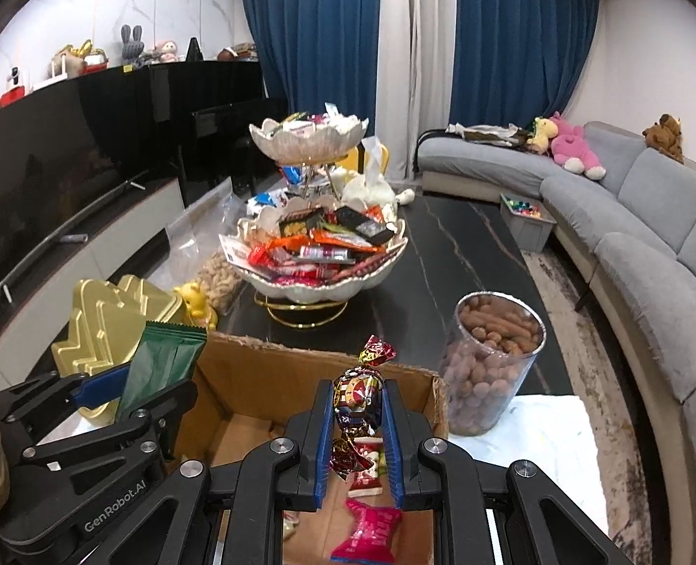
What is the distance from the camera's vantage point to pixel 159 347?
0.527 ft

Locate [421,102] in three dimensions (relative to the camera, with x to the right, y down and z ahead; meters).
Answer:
(0.563, -1.446, 2.041)

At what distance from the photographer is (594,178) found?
4.620 ft

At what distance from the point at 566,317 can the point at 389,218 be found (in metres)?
1.024

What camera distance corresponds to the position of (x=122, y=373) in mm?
141

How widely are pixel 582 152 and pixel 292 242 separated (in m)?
2.134

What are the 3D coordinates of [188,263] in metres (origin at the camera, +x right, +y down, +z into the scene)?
(-0.254, -0.034, 0.434)

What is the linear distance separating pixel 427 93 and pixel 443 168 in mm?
947

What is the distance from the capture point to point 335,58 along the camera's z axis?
73.38 inches

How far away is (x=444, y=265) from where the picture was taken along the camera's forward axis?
58.8cm

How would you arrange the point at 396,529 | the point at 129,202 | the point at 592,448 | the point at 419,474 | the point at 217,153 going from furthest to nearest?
1. the point at 217,153
2. the point at 129,202
3. the point at 592,448
4. the point at 396,529
5. the point at 419,474

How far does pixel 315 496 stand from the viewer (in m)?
0.057

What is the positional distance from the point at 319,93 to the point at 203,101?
0.908 meters

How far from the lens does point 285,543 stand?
7.89 inches

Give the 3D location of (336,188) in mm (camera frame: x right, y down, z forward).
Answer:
(-31, -256, 797)

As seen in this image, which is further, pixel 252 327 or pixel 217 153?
pixel 217 153

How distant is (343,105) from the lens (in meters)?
2.077

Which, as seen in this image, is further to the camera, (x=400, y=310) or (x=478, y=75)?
(x=478, y=75)

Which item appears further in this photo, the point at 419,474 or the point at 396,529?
the point at 396,529

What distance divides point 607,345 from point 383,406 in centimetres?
130.5

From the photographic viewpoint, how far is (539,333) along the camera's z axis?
24.9cm

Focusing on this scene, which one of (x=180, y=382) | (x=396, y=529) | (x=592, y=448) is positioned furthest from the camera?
(x=592, y=448)

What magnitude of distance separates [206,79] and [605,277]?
2.466m
